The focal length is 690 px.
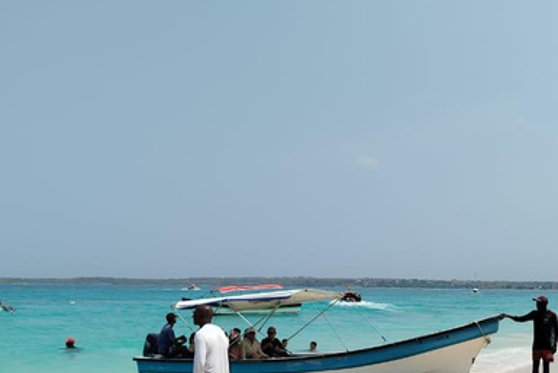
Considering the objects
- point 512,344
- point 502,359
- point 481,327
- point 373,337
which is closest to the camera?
point 481,327

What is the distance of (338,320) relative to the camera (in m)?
48.1

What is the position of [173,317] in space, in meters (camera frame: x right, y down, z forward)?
(-2.63, 3.34, 17.87)

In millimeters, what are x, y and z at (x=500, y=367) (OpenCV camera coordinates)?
(6354, 5226, 18970)

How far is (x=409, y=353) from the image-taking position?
14.2 m

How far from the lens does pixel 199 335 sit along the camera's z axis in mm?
8590

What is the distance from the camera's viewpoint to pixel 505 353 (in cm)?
2328

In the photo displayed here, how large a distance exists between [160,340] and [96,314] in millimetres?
44934

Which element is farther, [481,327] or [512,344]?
[512,344]

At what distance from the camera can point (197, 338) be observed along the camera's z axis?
8.49 metres

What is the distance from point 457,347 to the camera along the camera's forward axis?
13967mm

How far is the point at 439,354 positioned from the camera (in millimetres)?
14104

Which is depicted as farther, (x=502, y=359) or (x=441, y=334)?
(x=502, y=359)

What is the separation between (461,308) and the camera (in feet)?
239

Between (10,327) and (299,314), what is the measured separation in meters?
30.1

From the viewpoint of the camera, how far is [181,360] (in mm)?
16620

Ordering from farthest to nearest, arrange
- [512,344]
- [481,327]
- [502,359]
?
1. [512,344]
2. [502,359]
3. [481,327]

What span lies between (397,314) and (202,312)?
4929cm

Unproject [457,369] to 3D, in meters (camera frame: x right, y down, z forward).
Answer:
(3.79, 3.91, 14.20)

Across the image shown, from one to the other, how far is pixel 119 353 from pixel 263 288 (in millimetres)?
11809

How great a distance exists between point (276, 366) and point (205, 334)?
6990 millimetres

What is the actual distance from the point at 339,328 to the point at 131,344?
43.0 ft
